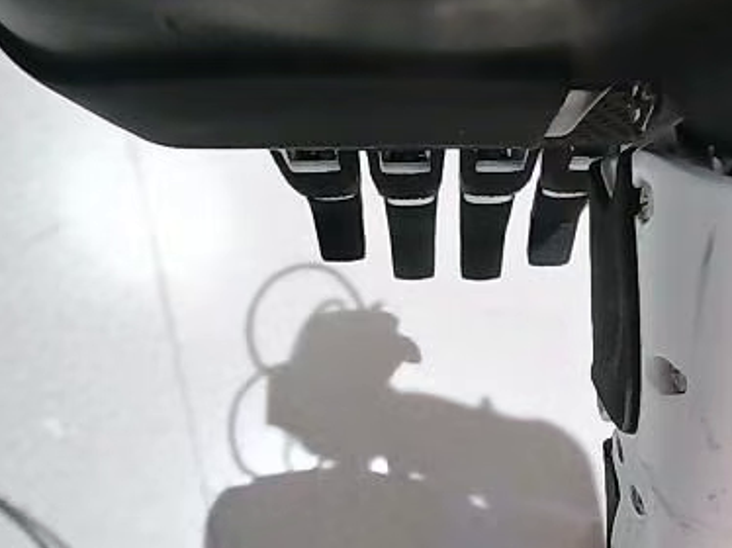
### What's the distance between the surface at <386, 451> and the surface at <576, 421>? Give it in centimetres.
17.5

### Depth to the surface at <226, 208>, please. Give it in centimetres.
58.6

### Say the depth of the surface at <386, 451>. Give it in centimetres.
54.5

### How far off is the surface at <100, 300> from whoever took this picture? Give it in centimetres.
56.3

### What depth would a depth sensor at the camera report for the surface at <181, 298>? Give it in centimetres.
56.6

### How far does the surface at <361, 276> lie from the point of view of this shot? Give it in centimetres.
58.0

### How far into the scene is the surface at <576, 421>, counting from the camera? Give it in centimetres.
55.7

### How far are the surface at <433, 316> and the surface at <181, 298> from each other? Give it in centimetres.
21.6

